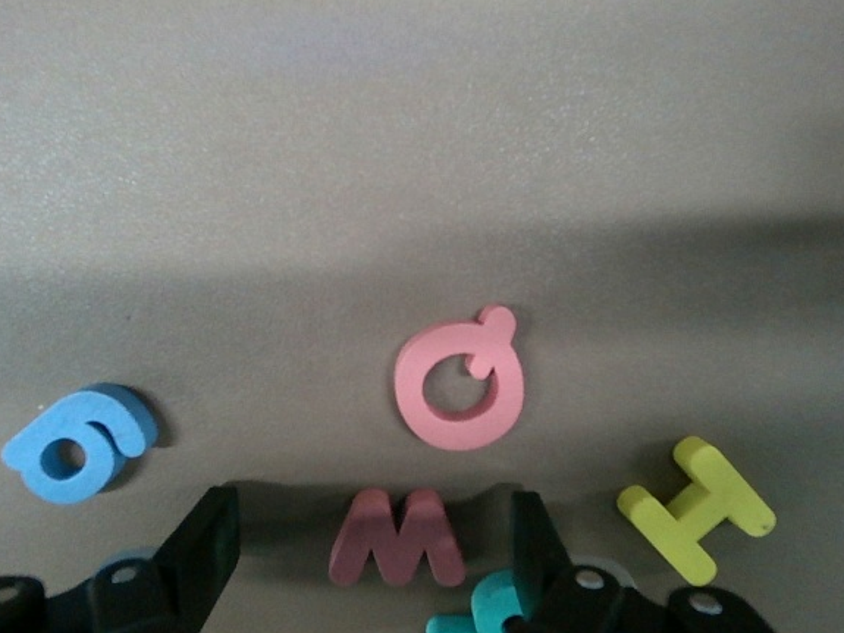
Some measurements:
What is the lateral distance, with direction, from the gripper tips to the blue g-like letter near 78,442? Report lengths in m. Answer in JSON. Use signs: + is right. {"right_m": -0.072}
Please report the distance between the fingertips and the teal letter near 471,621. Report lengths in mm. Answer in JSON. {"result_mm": 38}
